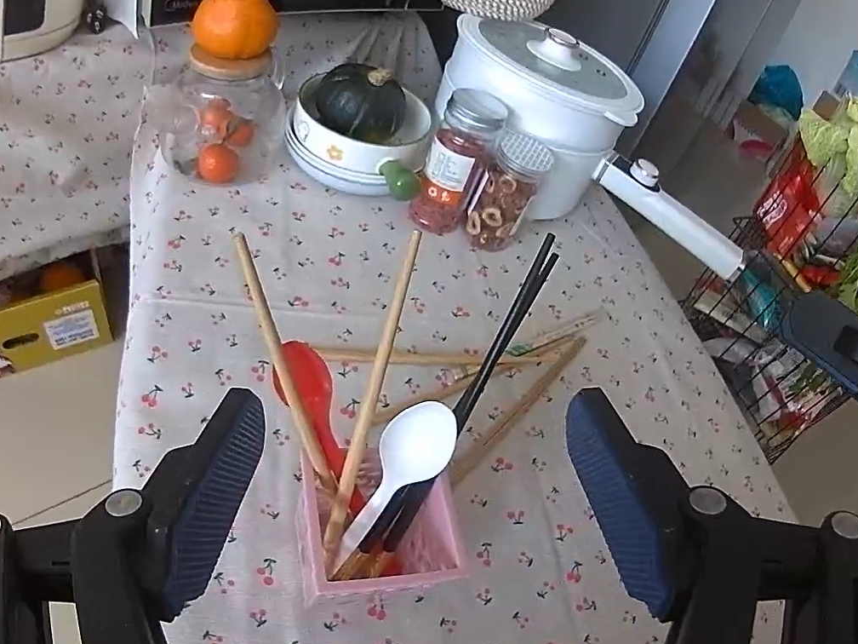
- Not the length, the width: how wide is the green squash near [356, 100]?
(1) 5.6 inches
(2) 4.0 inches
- 2
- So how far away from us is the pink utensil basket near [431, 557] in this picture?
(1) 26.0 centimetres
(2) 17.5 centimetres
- 1
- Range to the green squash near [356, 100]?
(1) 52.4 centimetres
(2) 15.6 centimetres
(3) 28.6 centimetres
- 1
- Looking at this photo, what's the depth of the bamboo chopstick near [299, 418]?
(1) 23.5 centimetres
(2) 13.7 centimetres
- 1
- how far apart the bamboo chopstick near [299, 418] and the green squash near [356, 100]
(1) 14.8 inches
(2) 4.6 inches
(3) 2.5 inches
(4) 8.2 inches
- 1
